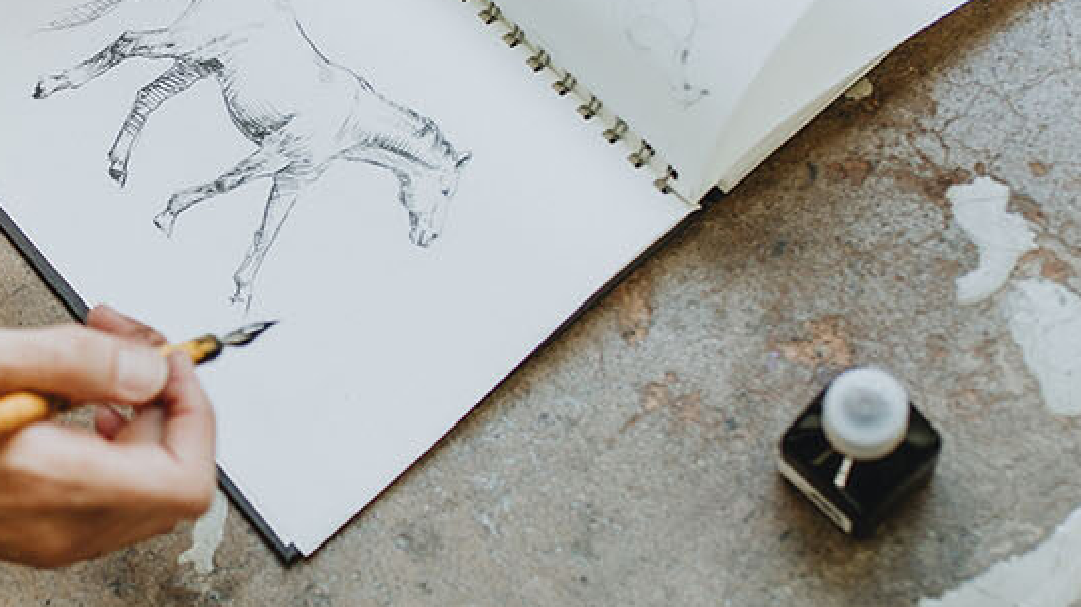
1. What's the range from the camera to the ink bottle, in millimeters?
653 mm
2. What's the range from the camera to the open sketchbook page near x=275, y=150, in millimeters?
736 mm
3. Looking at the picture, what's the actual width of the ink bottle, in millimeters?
38 mm
